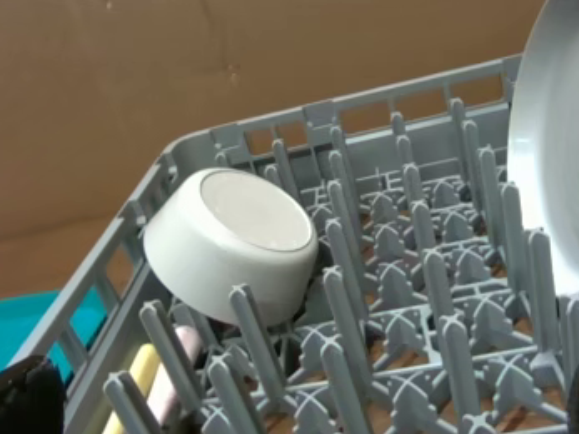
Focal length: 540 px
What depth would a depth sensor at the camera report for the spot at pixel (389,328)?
32.4 centimetres
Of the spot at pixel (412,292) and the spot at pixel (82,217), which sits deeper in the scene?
the spot at pixel (82,217)
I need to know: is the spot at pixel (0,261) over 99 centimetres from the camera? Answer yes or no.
no
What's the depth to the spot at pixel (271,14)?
55.6 centimetres
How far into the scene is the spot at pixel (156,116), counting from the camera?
62.5 centimetres
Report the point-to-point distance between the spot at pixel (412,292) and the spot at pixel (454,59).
30.6 centimetres
